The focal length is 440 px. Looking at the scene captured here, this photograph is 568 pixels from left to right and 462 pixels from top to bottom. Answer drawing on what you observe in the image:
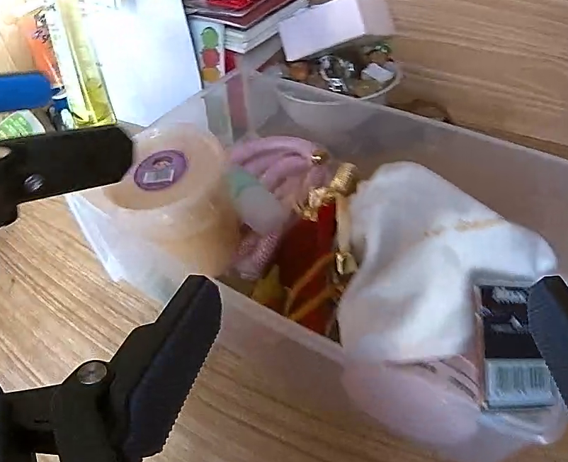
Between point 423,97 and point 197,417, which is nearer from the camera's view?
point 197,417

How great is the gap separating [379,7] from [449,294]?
0.260 metres

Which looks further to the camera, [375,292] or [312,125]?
[312,125]

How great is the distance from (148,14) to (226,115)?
0.105m

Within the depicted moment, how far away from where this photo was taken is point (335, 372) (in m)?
0.161

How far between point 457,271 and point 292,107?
0.190 meters

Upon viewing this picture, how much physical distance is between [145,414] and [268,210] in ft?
0.661

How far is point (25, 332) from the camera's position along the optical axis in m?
0.252

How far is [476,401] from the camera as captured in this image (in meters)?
0.128

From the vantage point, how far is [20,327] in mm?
256

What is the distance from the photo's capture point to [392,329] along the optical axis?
0.462 feet

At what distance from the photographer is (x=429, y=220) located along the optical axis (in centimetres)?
16.0

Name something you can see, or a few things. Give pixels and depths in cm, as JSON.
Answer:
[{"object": "barcode", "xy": [518, 382], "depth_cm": 12.2}]

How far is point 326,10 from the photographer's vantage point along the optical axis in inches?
11.47

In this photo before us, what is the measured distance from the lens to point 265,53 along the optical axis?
1.095 feet

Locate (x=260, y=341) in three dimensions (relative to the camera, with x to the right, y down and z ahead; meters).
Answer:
(-0.012, 0.049, 0.188)

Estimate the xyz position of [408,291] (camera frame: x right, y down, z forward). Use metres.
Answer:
(0.042, 0.022, 0.147)

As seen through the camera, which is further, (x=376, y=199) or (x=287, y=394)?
(x=287, y=394)
